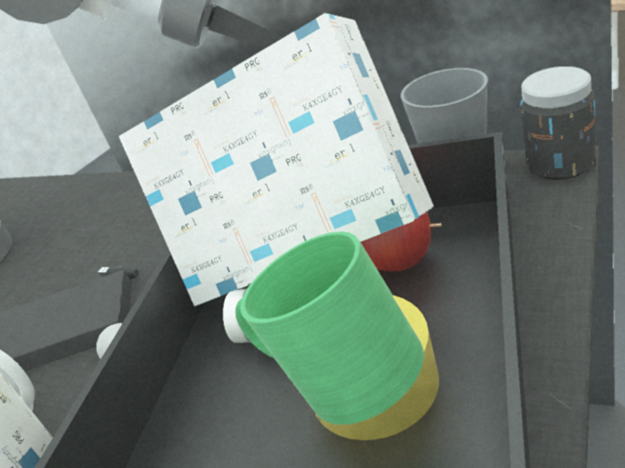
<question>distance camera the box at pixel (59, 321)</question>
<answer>Maybe 633 mm.</answer>
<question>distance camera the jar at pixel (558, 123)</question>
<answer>Maybe 587 mm.</answer>
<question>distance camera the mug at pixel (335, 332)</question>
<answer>Maybe 348 mm.</answer>
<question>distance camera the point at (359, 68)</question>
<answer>Maybe 473 mm.</answer>
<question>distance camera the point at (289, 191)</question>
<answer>Maybe 497 mm.</answer>
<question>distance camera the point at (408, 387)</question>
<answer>Maybe 376 mm.</answer>
